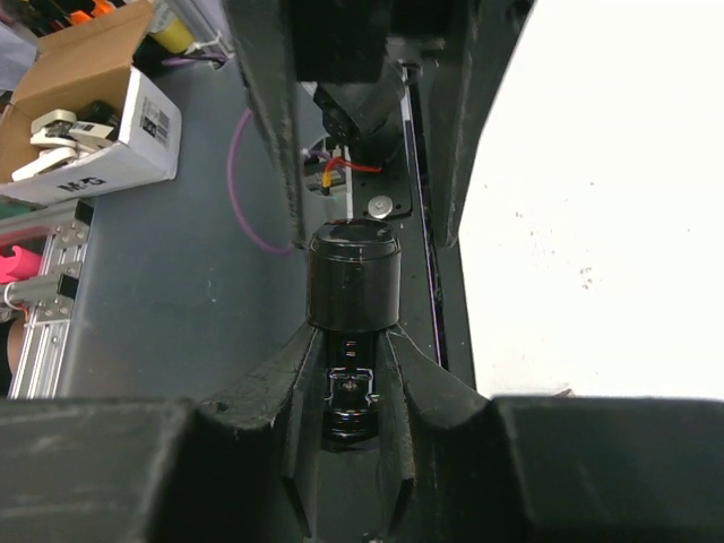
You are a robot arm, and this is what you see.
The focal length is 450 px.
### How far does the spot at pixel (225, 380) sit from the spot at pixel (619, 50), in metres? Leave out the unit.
0.591

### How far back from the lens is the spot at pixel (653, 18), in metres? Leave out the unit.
0.507

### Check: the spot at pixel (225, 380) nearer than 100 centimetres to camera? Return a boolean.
true

